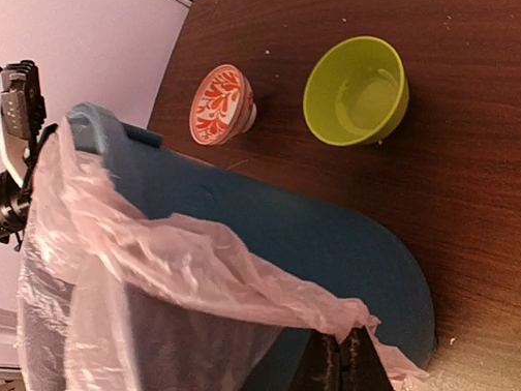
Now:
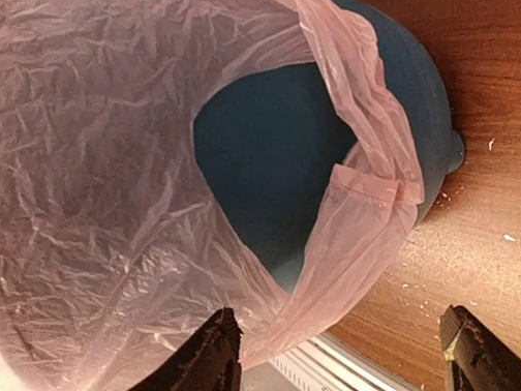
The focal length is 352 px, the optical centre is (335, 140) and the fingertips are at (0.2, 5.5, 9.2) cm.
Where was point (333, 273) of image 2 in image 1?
out of view
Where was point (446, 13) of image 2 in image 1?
[441, 225]
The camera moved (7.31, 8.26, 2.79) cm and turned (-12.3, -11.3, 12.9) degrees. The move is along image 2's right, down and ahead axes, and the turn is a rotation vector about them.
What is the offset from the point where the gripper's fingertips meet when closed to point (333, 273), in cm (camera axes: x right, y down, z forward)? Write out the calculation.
Same point in image 1: out of view, so can't triangulate
Depth by eye ≈ 12.2 cm
Right of the camera ≈ -0.1 cm
Down from the camera ≈ 4.8 cm
Offset = (right, down, depth) - fingertips = (-0.1, 4.8, 12.2) - (0.2, 5.5, 9.2) = (-0.3, -0.7, 3.0) cm
Between the fingers? no
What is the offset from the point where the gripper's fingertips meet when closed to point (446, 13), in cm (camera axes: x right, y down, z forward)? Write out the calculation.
Same point in image 1: (441, 225)
Lens distortion: too large to triangulate
Depth by eye ≈ 25.2 cm
Right of the camera ≈ 8.6 cm
Down from the camera ≈ -9.9 cm
Offset = (right, down, depth) - fingertips = (8.6, -9.9, 25.2) - (0.2, 5.5, 9.2) = (8.4, -15.4, 16.0) cm
Between the fingers? no
